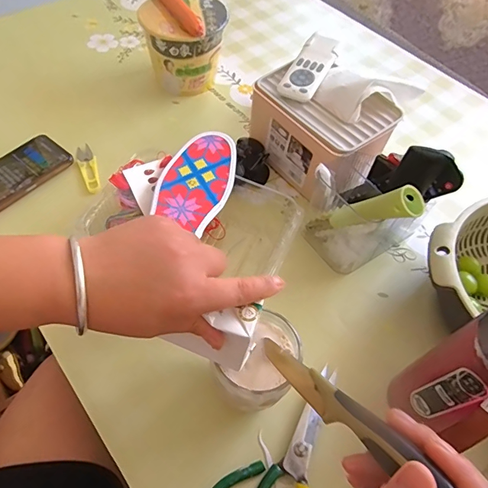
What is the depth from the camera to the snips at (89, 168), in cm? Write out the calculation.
Edge pixels: (80, 146), (97, 191)
Real size parallel to the image plane ≈ 6.8 cm
Size in the image = √((97 - 80)² + (191 - 146)²) = 48 px
Focal length ≈ 410 px
Depth = focal length · real size / size in the image = 410 · 6.8 / 48 = 58.1 cm
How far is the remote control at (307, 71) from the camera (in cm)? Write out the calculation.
Edge pixels: (329, 37), (290, 99)
Real size parallel to the image plane ≈ 9.5 cm
Size in the image = √((329 - 290)² + (99 - 37)²) = 73 px
Depth = focal length · real size / size in the image = 410 · 9.5 / 73 = 53.4 cm
